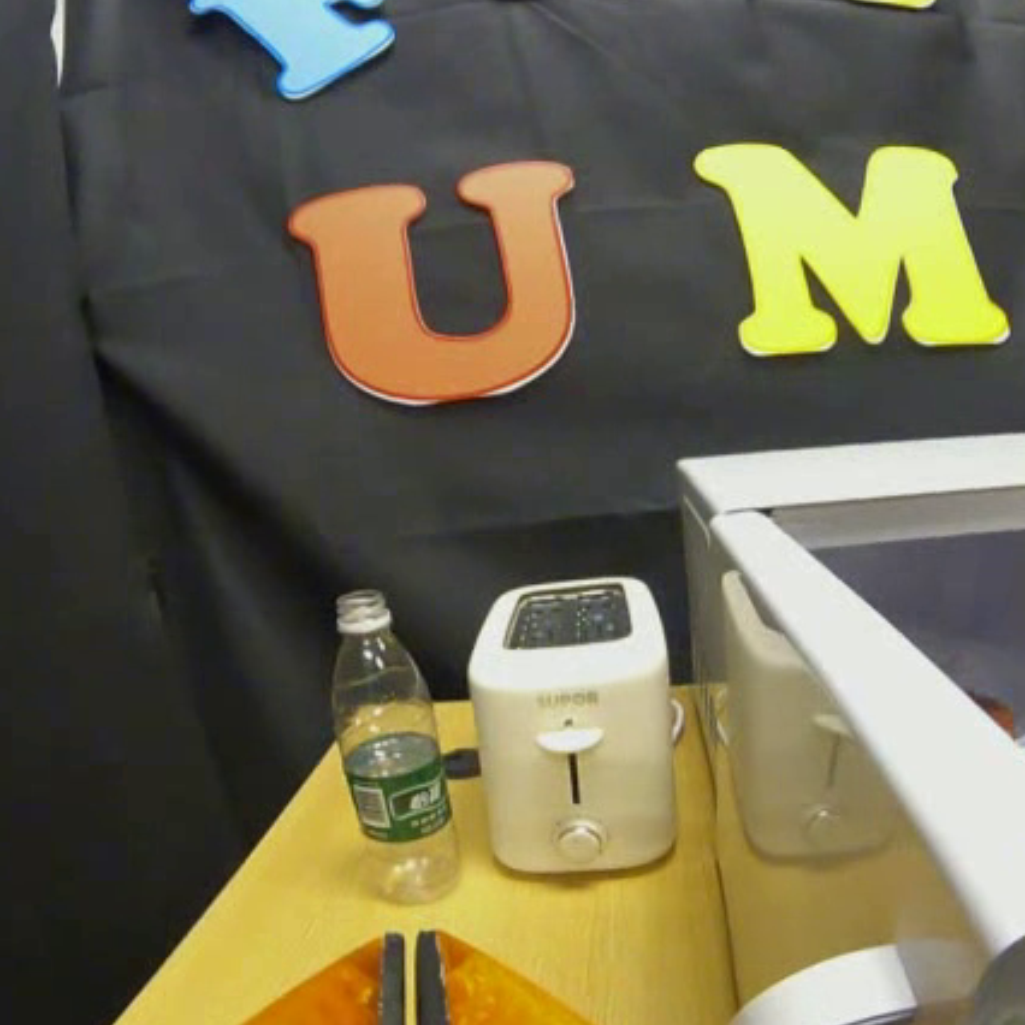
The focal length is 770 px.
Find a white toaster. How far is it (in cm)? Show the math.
Position in the image: (569, 667)
Endpoints: (477, 738), (673, 715)
Size in the image = sqrt((673 - 477)^2 + (738 - 715)^2) = 197 px
Physical size ≈ 11.4 cm
Depth = focal length * physical size / size in the image = 770 * 11.4 / 197 = 44.6 cm
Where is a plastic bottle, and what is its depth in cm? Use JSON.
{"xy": [376, 684], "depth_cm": 41.7}
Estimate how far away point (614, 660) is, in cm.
42.5
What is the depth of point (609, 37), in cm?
63.8
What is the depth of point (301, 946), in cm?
41.6
